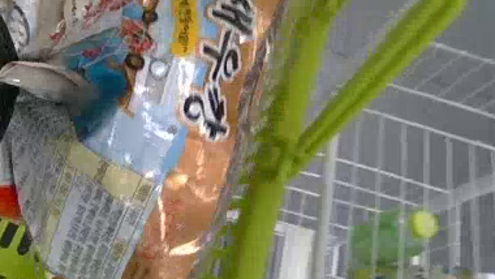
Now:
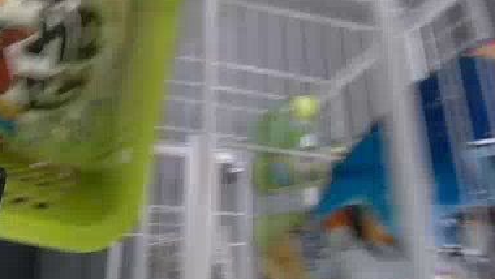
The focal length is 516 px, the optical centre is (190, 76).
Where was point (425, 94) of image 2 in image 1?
out of view
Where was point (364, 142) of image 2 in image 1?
out of view
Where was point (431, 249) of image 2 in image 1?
out of view
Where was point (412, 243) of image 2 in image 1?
out of view
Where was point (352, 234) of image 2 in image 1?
out of view
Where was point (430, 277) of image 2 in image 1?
out of view
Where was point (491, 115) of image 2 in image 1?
out of view
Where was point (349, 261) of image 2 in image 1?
out of view
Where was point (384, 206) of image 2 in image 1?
out of view
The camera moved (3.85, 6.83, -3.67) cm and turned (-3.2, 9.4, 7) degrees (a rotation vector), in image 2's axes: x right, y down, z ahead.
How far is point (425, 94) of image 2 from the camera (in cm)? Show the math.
In image 1: out of view, so can't triangulate
Estimated depth ≈ 31.5 cm
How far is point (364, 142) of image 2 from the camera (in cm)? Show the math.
In image 1: out of view, so can't triangulate
Estimated depth ≈ 37.6 cm
